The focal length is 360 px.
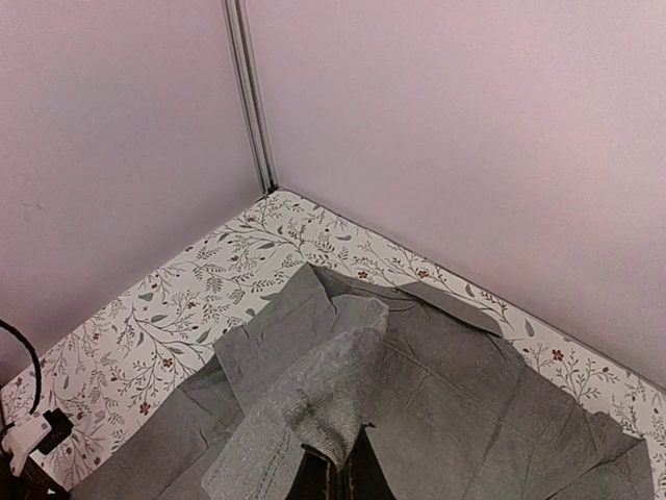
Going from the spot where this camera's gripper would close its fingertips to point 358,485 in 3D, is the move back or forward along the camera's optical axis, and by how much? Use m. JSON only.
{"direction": "back", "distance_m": 0.033}

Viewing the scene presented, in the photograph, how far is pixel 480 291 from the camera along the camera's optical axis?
499 mm

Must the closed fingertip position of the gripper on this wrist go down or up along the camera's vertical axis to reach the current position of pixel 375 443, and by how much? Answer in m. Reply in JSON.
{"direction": "down", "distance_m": 0.165}

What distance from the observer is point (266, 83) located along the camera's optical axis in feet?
1.987

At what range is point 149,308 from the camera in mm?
523

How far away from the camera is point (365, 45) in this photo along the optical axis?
0.420 metres

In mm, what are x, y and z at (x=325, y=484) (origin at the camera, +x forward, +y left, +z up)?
(61, 2, -48)

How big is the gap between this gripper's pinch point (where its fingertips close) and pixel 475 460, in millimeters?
330

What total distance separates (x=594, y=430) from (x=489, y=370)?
16.5cm

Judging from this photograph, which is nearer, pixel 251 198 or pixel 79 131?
pixel 79 131

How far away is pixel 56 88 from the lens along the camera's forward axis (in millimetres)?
373

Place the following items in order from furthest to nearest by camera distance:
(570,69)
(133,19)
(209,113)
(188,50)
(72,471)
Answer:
(209,113) → (188,50) → (133,19) → (72,471) → (570,69)

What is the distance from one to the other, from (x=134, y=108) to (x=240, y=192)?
11.98 inches

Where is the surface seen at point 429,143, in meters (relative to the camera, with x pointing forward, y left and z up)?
(0.447, -0.125, 0.139)

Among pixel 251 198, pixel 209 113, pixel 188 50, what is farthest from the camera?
pixel 251 198

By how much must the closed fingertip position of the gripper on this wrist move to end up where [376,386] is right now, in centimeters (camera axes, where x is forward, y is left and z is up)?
(30.9, -4.8, -11.4)

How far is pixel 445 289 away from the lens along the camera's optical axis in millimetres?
509

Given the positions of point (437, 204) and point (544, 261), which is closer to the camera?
point (544, 261)

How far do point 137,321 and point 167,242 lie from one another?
0.643 ft

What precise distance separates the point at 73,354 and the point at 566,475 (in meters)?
0.718

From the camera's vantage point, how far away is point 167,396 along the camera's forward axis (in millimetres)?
408

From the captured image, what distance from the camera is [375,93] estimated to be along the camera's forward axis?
460 millimetres

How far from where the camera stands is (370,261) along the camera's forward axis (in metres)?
0.562

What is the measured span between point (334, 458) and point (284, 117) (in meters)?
0.633

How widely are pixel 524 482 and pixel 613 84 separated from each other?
0.420 meters

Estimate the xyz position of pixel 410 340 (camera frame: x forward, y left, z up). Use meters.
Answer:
(0.434, -0.096, -0.116)
